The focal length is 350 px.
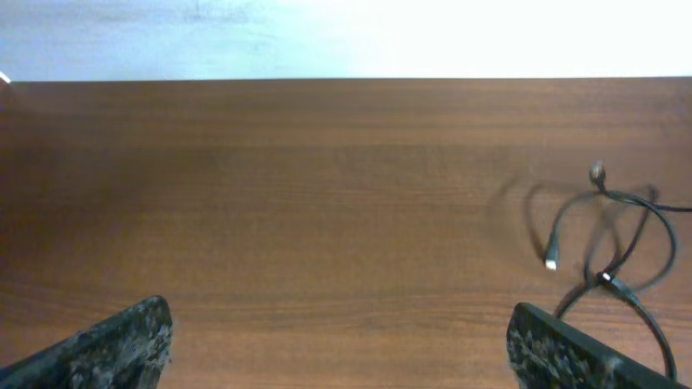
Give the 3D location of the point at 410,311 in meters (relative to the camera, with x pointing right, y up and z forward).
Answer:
(0.078, -0.144, 0.431)

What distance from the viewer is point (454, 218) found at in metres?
0.49

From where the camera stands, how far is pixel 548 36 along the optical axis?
1.789ft

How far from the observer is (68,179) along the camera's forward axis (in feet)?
1.76

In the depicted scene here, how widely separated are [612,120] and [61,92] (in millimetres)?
956

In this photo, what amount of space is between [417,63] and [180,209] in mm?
447

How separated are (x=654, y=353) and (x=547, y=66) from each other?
1.475 ft

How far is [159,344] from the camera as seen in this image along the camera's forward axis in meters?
0.09

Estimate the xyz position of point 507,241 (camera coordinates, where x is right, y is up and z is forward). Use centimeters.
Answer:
(21.7, -6.3, 47.2)

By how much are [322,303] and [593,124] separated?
513 millimetres

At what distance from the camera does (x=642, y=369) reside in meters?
0.06

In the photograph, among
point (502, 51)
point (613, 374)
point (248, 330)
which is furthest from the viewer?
point (502, 51)

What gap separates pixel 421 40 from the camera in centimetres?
55.9

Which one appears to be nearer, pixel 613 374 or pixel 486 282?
pixel 613 374

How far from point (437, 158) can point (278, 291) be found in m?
0.30

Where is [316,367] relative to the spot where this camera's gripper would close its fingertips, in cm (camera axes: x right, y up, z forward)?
(-3.4, -16.6, 30.9)

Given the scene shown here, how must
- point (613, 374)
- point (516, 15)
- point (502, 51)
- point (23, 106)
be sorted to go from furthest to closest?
point (23, 106) > point (502, 51) > point (516, 15) > point (613, 374)

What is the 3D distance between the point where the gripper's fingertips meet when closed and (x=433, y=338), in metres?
0.36

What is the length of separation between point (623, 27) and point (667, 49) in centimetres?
10.5

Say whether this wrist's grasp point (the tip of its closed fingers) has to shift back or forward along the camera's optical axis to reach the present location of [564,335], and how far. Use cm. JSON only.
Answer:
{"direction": "back", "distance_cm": 2.0}

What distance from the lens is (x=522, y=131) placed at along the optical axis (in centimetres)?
56.2

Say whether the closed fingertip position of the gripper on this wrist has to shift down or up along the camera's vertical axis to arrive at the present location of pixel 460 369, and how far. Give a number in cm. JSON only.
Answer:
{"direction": "down", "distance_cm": 16.6}

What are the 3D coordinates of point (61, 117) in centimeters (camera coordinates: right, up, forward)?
(-49.4, 13.5, 60.0)

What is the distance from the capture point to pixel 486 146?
0.55 metres

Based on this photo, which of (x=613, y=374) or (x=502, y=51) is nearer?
(x=613, y=374)

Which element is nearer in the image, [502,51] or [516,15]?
[516,15]

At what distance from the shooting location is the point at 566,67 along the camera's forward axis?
23.58 inches
